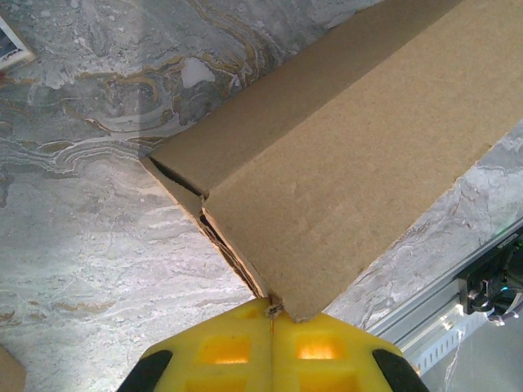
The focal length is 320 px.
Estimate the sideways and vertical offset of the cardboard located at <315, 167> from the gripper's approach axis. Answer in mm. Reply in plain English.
To center the cardboard located at <315, 167> on the tool axis, the gripper moves 12 millimeters right and 41 millimeters up.
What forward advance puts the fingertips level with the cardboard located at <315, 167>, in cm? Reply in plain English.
Along where the gripper points, the separation between its tips and the cardboard located at <315, 167> is 1.3 centimeters.
